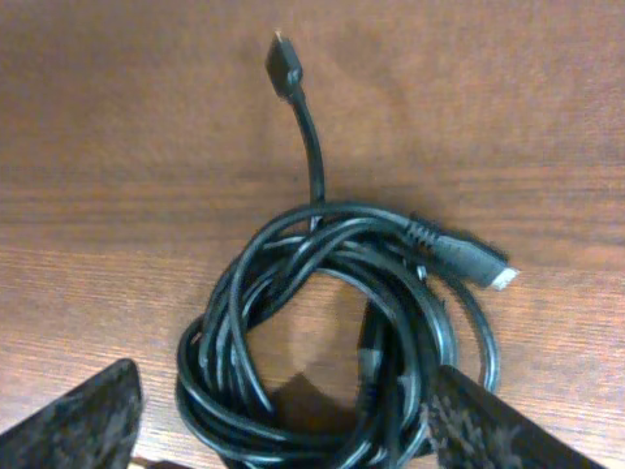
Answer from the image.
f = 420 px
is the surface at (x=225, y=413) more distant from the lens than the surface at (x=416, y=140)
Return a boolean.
false
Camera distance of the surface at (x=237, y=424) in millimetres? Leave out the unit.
164
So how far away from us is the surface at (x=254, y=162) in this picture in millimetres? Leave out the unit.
206
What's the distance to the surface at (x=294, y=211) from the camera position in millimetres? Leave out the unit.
161
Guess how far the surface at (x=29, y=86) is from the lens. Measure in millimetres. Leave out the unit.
240
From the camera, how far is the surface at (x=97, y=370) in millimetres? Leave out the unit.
201
